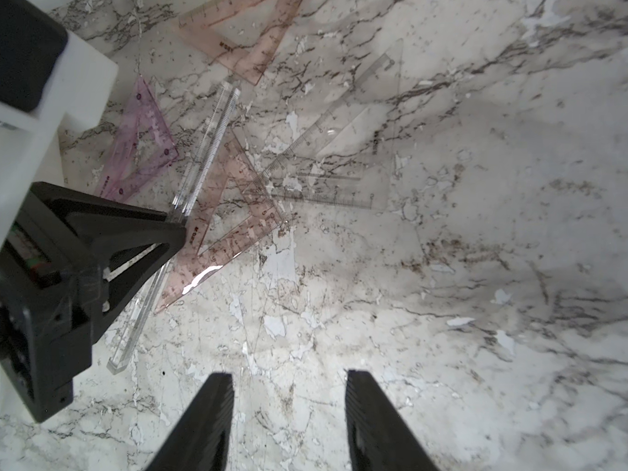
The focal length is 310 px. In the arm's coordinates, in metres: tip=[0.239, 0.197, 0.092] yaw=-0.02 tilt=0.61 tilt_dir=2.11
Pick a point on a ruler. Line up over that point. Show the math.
Ruler: at (119, 188)
Going straight down, the gripper lands at: (335, 319)
Gap right in the picture ≈ -0.165 m
Gap up in the picture ≈ 0.077 m
Picture right, in the arm's axes = (cos(yaw), sin(yaw)) = (cos(-0.02), sin(-0.02)) = (1.000, -0.020)
Picture up, in the arm's axes = (-sin(yaw), cos(yaw)) = (0.020, 1.000)
Move = gap right × picture right + gap up × picture up = -0.165 × (1.000, -0.020) + 0.077 × (0.020, 1.000) = (-0.163, 0.080) m
New position = tip + move = (0.239, 0.197) + (-0.163, 0.080) = (0.076, 0.277) m
Length of the move = √((-0.163)² + 0.080²) = 0.182 m
Lined up to begin with (within 0.02 m)? 0.182 ≥ 0.02, so no
